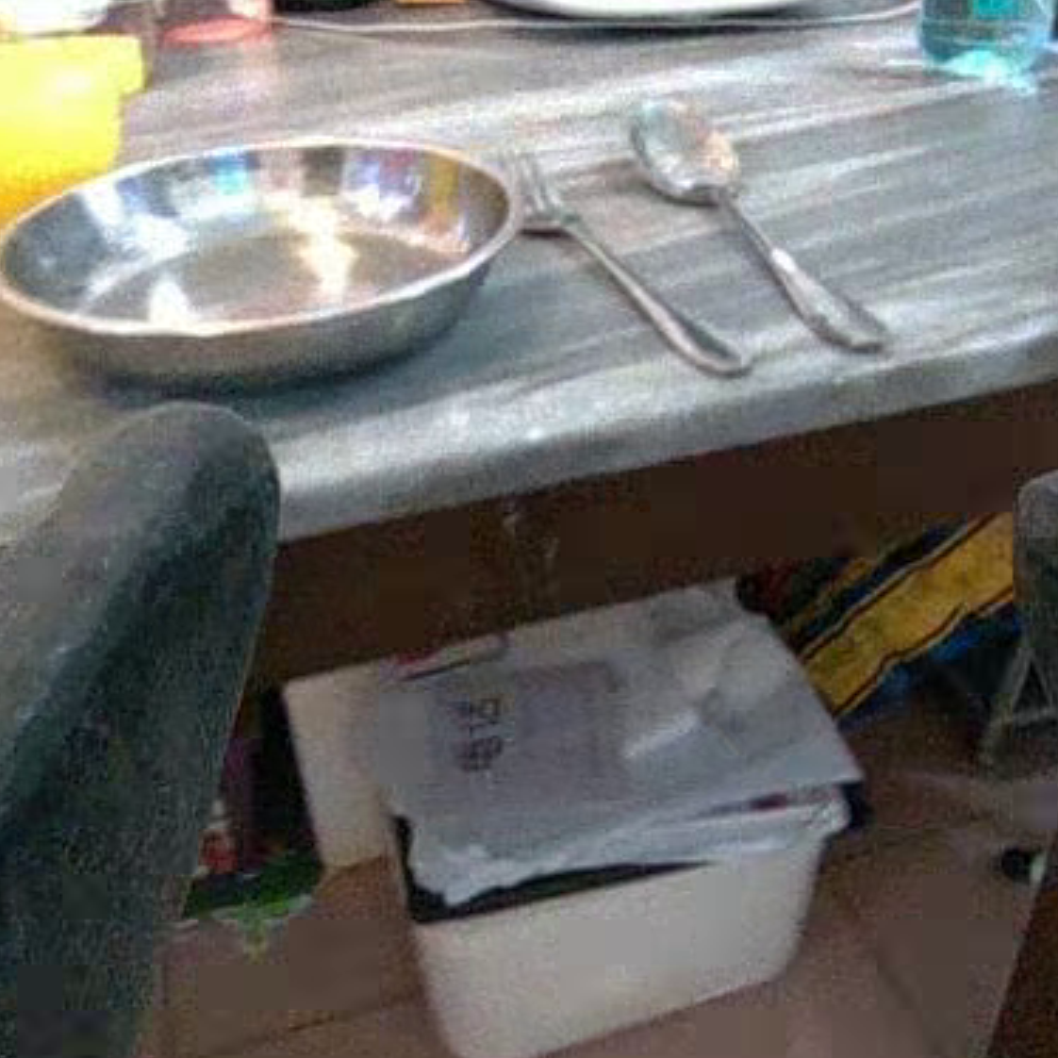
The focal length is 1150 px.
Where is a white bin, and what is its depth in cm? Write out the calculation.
Position in the image: (533, 980)
Edges: (430, 1002), (803, 922)
Apparent size = √((803 - 430)² + (1002 - 922)²) = 381 px
Actual size ≈ 29.0 cm
Distance from the camera = focal length · actual size / apparent size = 1150 · 29.0 / 381 = 87.5 cm
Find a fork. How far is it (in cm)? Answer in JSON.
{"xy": [550, 216], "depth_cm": 42.9}
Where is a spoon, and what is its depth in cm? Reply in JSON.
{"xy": [688, 159], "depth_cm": 45.3}
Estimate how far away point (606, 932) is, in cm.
81.1
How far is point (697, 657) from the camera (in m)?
0.859
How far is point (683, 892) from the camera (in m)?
0.808
